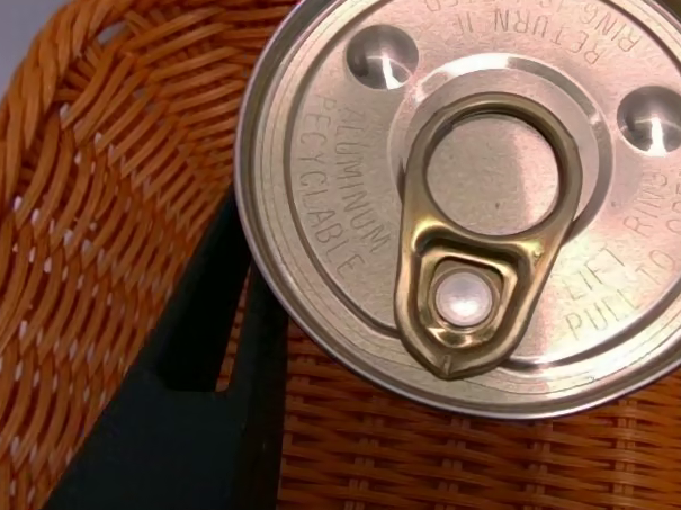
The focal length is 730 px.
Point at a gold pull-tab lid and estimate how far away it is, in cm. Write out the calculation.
Location: (471, 274)
Endpoints: (417, 359), (527, 99)
Size in pixels = sqrt((527 - 417)**2 + (359 - 99)**2) = 282 px
Actual size ~ 3.5 cm
Depth = focal length * actual size / size in pixels = 730 * 3.5 / 282 = 9.1 cm
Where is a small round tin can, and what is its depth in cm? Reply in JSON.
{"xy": [505, 150], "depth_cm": 9.3}
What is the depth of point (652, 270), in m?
0.090
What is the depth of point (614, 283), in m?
0.090
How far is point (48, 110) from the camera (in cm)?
18.1
